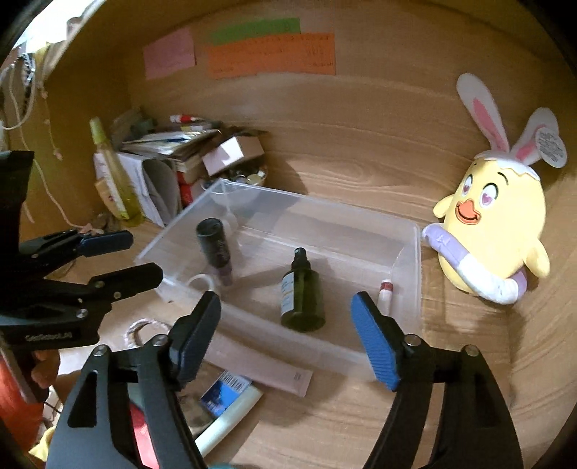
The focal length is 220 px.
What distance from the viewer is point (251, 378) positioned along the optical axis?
0.563 feet

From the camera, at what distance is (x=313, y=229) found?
282mm

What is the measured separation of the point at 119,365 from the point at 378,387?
20.7 centimetres

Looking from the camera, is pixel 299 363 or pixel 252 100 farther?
pixel 252 100

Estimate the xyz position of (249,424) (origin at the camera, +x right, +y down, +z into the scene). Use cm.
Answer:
(-3.1, 16.5, 14.6)

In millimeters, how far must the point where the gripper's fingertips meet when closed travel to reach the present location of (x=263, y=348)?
101

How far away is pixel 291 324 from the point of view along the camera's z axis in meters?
0.195

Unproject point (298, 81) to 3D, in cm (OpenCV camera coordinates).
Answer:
(2.0, -22.7, 26.0)

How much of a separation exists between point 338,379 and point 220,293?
16.2 centimetres

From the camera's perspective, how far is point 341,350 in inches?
5.12

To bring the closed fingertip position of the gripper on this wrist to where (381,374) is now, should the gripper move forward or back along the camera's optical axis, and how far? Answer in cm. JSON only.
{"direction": "back", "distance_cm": 6.2}

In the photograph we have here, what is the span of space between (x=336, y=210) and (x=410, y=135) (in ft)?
0.537

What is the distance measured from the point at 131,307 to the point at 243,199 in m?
0.215

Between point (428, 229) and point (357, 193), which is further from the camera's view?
point (357, 193)

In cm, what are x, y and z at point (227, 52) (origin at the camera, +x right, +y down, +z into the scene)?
(-9.1, -29.8, 25.1)

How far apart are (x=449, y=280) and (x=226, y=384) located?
298mm

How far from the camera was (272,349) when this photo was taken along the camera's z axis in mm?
194

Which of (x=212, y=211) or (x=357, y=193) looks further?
(x=357, y=193)

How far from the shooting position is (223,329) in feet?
0.710

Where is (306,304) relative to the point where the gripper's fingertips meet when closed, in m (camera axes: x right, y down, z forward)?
(0.018, 0.020, 0.059)

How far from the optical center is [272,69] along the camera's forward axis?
0.258m

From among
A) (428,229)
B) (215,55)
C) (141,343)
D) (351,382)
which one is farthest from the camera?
(215,55)

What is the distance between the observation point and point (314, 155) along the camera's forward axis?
1.095 feet

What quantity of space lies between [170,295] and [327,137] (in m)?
0.302

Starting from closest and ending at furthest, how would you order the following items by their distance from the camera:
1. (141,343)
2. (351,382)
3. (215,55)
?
1. (351,382)
2. (141,343)
3. (215,55)

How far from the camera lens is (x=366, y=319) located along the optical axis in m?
0.092

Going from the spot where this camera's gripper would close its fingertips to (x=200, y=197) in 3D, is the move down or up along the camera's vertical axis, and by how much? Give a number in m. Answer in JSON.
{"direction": "up", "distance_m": 0.089}
